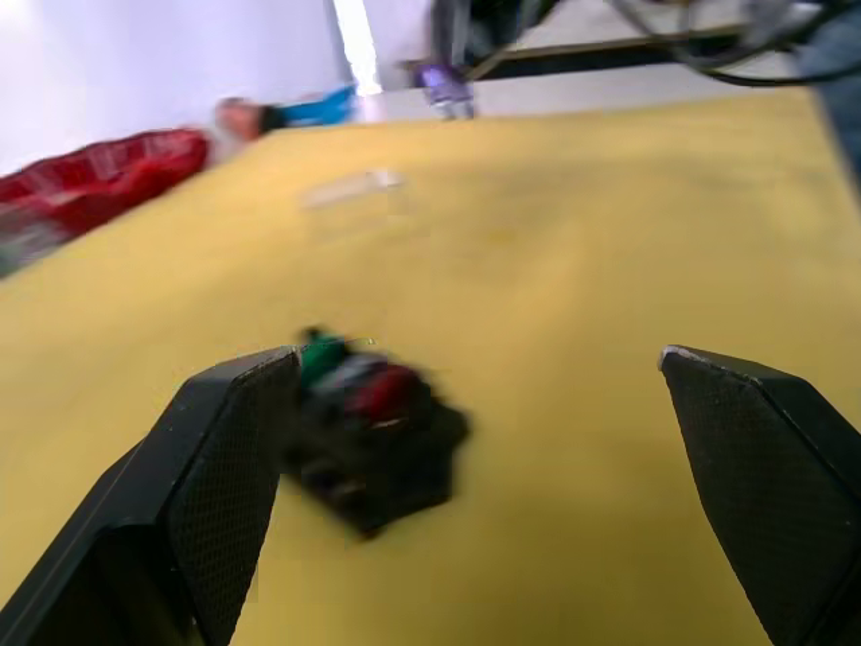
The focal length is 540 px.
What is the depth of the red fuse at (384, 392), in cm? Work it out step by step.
Real size ≈ 1.8 cm
Opposite edges: (369, 421), (398, 366)
Apparent size = √((398 − 369)² + (421 − 366)²) = 62 px
Depth = focal length × real size / apparent size = 540 × 1.8 / 62 = 15.7 cm
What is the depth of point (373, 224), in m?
0.348
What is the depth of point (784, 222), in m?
0.254
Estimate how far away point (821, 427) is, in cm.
6.6
